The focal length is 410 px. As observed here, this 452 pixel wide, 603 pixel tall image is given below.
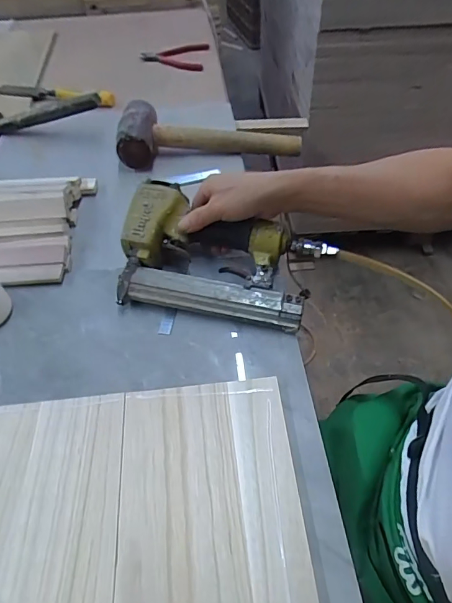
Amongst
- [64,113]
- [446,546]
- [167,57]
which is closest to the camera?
[446,546]

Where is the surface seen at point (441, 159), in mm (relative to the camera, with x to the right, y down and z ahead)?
(214, -137, 413)

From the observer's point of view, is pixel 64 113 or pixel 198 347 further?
pixel 64 113

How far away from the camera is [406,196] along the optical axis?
42.0cm

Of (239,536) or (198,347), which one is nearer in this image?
(239,536)

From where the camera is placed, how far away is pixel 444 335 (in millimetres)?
1208

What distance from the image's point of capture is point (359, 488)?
384 millimetres

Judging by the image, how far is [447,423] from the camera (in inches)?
11.19

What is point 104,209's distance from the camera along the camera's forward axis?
628 mm

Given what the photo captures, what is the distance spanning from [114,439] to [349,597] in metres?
0.237

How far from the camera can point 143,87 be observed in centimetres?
101.3

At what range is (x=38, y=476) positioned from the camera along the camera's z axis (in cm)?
35.4

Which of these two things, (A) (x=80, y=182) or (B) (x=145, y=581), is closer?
(B) (x=145, y=581)

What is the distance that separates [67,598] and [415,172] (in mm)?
487

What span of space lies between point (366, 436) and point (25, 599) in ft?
1.114

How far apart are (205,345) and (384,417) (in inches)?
8.43

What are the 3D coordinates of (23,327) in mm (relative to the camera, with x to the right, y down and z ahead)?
(-230, 33, 481)

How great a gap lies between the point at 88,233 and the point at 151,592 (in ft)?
1.472

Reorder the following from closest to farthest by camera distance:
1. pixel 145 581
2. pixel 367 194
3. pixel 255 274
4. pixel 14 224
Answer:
pixel 145 581 < pixel 367 194 < pixel 255 274 < pixel 14 224

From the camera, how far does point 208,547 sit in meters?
0.314

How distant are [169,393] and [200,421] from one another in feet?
0.148

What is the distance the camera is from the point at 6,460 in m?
0.366

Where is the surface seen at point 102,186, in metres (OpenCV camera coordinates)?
(-0.181, -0.165, 0.647)
